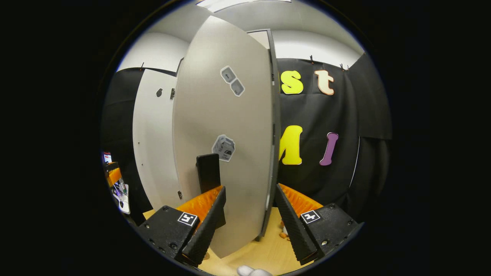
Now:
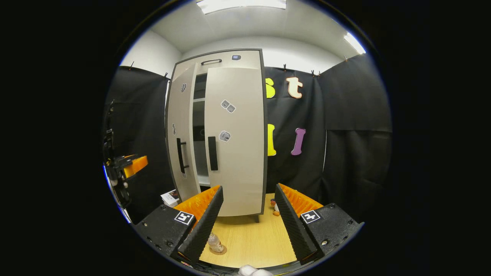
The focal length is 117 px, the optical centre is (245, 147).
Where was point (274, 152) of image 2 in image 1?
[299, 161]
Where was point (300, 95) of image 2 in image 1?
[331, 91]
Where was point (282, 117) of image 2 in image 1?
[311, 117]
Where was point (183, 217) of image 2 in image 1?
on the gripper
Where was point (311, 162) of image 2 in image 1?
[339, 175]
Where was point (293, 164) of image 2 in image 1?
[320, 176]
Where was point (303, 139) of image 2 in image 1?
[334, 147]
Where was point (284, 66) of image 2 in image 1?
[311, 57]
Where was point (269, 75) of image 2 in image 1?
[295, 67]
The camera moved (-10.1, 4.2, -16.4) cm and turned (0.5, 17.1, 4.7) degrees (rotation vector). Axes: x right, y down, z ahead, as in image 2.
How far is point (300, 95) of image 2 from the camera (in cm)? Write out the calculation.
Match in image 1: (331, 91)
Lens distortion: too large to triangulate
Estimated depth ≈ 93.3 cm
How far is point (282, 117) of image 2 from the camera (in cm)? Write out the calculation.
Match in image 1: (311, 117)
Lens distortion: too large to triangulate
Estimated depth ≈ 98.0 cm
